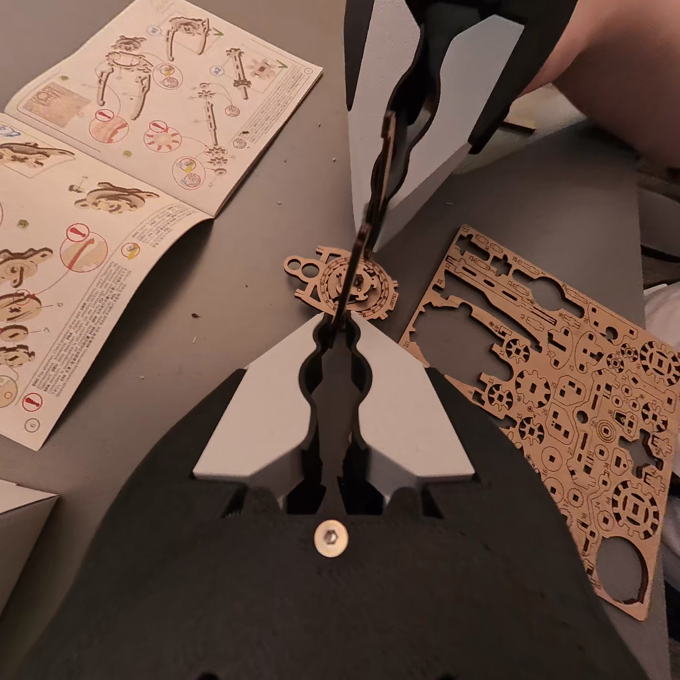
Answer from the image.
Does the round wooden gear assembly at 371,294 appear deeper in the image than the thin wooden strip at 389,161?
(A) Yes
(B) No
(A)

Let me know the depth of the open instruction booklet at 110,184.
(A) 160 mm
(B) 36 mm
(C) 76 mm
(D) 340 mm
(A)

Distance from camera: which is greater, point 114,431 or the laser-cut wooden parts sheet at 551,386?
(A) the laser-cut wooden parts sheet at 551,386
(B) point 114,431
(A)

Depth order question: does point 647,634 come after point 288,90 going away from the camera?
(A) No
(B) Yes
(A)

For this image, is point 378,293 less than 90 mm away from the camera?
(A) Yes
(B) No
(B)

